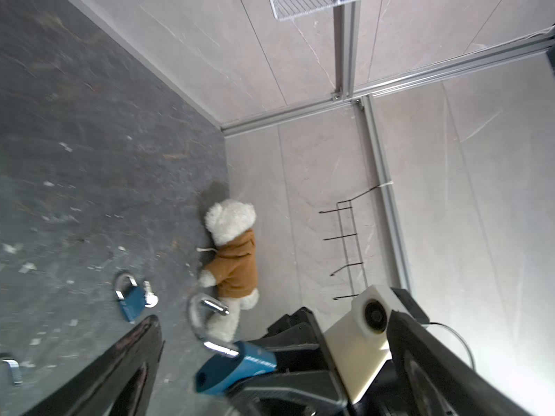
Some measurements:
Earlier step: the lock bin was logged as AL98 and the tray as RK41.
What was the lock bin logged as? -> AL98
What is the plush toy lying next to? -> the pale panel wall
Which sits further from the lens, the point @ column 151, row 299 or the held padlock @ column 238, row 367? -> The point @ column 151, row 299 is deeper.
How much distance separates the camera from point column 268, row 44? Give it in mm. -> It's 503 mm away.
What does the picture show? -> A robot gripper holds a blue padlock over a dark, scuffed surface, with a plush toy in a brown top, more padlocks and a wire rack nearby.
How far do you reckon the held padlock @ column 238, row 367 is from the point @ column 151, row 299? Give it in mm. -> About 327 mm, straight-line.
